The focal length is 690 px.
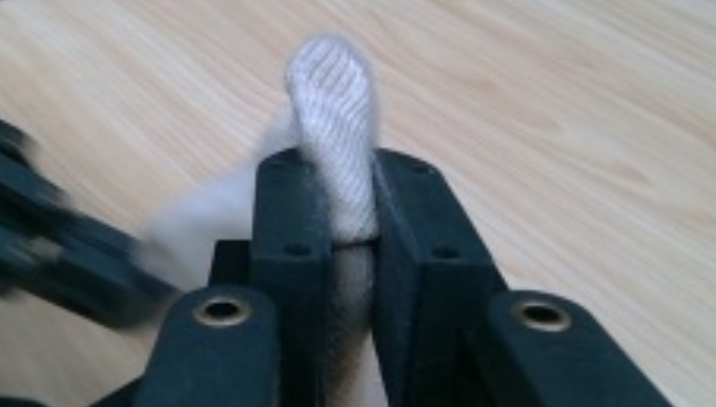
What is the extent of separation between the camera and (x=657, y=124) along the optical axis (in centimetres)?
37.3

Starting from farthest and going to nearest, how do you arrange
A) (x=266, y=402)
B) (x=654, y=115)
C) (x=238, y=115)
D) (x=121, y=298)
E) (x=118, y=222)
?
(x=654, y=115), (x=238, y=115), (x=118, y=222), (x=121, y=298), (x=266, y=402)

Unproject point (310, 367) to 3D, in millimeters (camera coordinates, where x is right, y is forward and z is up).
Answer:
(-6, 82, -19)

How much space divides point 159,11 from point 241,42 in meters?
0.061

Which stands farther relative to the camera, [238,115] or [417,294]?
[238,115]

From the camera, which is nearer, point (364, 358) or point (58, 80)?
point (364, 358)

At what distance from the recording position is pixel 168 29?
394 mm

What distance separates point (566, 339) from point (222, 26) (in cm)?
36.5

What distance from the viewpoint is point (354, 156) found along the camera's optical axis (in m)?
0.105

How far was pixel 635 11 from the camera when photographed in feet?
1.484

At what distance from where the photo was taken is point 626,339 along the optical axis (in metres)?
0.276

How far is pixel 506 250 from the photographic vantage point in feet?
0.988

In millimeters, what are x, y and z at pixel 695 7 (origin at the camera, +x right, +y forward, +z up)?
(216, 463, 127)

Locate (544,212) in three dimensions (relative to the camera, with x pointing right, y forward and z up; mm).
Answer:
(82, 319, -4)

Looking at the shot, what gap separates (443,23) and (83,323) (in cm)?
27.9

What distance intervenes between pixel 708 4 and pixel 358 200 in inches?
17.66

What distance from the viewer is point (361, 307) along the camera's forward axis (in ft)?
0.329

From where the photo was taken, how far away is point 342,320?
10.1 centimetres

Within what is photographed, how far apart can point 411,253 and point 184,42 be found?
340 millimetres

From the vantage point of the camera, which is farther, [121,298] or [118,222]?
[118,222]

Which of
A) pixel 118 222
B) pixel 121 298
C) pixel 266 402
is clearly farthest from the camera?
pixel 118 222

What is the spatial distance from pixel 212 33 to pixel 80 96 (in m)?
0.090

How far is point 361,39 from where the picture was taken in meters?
0.404
